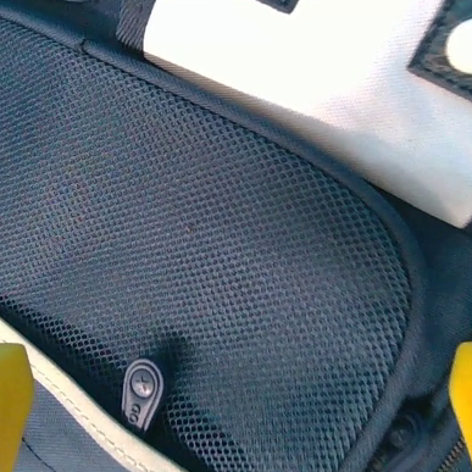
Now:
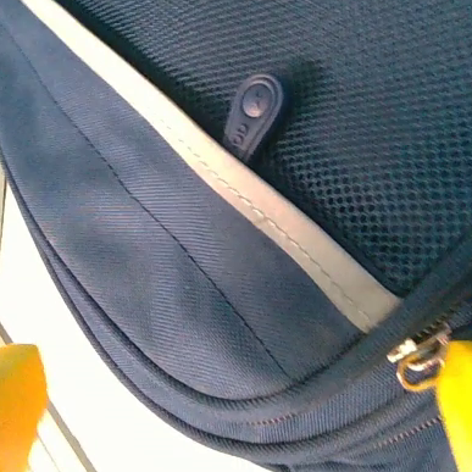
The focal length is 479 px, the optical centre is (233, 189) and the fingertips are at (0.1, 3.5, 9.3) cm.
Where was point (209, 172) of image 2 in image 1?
[115, 449]
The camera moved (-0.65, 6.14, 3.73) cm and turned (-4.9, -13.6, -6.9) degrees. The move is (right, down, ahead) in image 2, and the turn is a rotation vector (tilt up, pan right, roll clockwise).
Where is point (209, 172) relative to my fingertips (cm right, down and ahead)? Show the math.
Match in image 1: (115, 449)
Lens distortion: small
Corrected for the turn = (115, 449) rotated by (4.9, 13.6, 6.9) degrees = (208, 382)
Disparity in y = 382 - 172 = 210 px
Pixels from centre = 382 - 189 = 193 px
Depth = (focal length * move down - pixels from centre * move ahead) / disparity = (479 * 6.14 - 193 * 3.73) / 210 = (2941.06 - 719.89) / 210 = 2221.17 / 210 = 10.6 cm
Right of the camera = (x - centre x) * depth / focal length = (209 - 233) * 10.6 / 479 = -0.5 cm
Down from the camera = (y - centre y) * depth / focal length = (172 - 189) * 10.6 / 479 = -0.4 cm
Offset = (right, down, depth) - fingertips = (-0.5, -0.4, 10.6) - (0.1, 3.5, 9.3) = (-0.6, -3.9, 1.3) cm
Is that point where the fingertips would close? no
